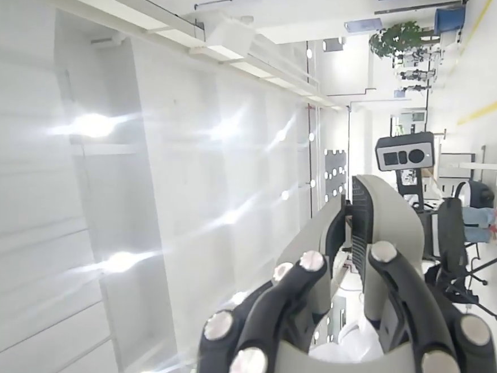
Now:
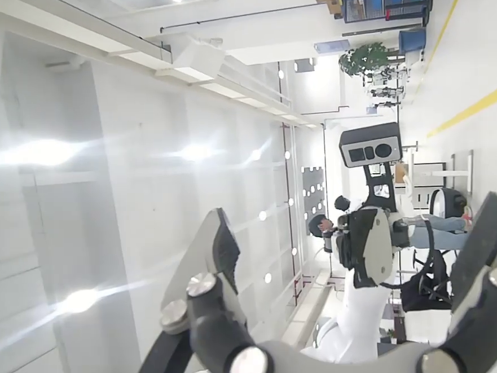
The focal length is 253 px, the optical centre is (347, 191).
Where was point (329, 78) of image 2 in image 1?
[357, 59]
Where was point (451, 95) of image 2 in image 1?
[486, 82]
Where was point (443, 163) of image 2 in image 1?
[472, 155]
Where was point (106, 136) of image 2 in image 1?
[144, 111]
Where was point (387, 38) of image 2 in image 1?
[422, 17]
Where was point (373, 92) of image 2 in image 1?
[402, 75]
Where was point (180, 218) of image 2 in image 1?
[209, 193]
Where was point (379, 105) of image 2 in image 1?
[408, 88]
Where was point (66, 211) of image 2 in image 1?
[110, 180]
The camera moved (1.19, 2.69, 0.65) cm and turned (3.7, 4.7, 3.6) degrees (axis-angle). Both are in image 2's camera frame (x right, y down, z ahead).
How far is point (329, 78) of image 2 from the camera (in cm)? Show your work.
In image 1: (357, 59)
Lens distortion: small
With the camera's turn undone = (357, 59) rotated by (-3.7, -4.7, -3.6) degrees = (329, 79)
Disparity in y = 79 - 78 = 1 px, too small to triangulate
Depth ≈ 726.8 cm
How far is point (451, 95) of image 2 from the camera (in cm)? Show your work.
In image 1: (486, 82)
Lens distortion: small
With the camera's turn undone = (486, 82) rotated by (-3.7, -4.7, -3.6) degrees = (451, 97)
Disparity in y = 97 - 95 = 2 px, too small to triangulate
Depth ≈ 338.1 cm
